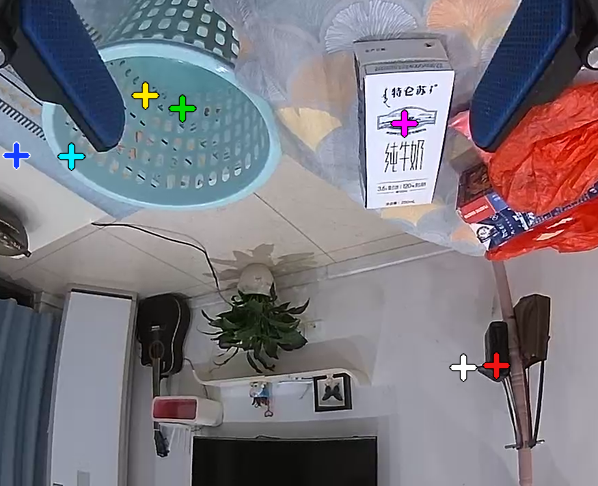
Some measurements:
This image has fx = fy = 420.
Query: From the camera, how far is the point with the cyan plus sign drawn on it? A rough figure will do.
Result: 43 cm.
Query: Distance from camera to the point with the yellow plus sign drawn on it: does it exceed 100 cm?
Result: No
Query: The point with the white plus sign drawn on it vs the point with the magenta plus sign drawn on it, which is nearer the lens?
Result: Looks like the point with the magenta plus sign drawn on it.
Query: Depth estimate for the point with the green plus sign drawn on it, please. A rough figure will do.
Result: Roughly 57 cm from the viewpoint.
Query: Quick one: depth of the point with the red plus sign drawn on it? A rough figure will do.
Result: Roughly 135 cm from the viewpoint.
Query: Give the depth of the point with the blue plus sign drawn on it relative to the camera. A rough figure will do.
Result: It's about 76 cm away.
